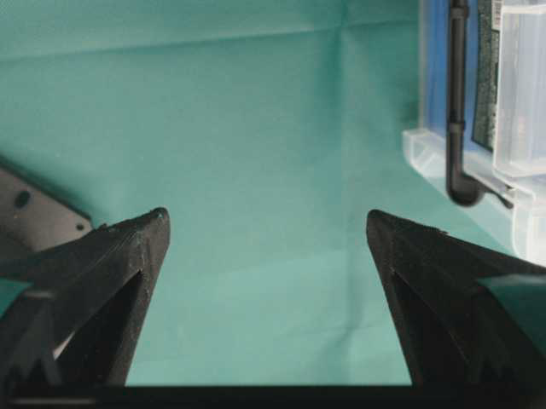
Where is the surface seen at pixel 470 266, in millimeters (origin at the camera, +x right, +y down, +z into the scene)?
(43, 14, 112)

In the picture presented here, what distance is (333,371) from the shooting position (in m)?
0.479

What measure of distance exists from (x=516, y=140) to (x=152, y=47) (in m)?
0.228

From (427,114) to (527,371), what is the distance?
0.328 meters

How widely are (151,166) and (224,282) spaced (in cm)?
11.0

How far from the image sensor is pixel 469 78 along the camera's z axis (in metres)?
0.301

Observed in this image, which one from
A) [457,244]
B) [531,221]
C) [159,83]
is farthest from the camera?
[159,83]

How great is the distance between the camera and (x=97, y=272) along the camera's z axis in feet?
0.363

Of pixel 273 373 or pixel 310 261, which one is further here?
pixel 273 373

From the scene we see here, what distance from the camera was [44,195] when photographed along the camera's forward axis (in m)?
0.362

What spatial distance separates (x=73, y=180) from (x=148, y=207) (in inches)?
2.13

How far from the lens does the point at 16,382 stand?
3.46 inches

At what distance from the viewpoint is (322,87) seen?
0.380 m

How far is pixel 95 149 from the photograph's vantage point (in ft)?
1.217

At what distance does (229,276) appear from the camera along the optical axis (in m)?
0.425

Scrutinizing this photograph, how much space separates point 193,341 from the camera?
443mm

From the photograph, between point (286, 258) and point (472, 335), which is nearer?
point (472, 335)

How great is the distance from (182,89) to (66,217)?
0.116m

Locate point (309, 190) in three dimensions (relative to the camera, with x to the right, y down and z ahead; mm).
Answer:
(34, -8, 408)

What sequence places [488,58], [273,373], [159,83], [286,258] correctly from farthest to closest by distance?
[273,373] → [286,258] → [159,83] → [488,58]

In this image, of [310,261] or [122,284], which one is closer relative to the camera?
[122,284]

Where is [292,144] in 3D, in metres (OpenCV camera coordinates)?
(0.020, -0.041, 0.392)

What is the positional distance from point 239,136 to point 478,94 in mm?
160
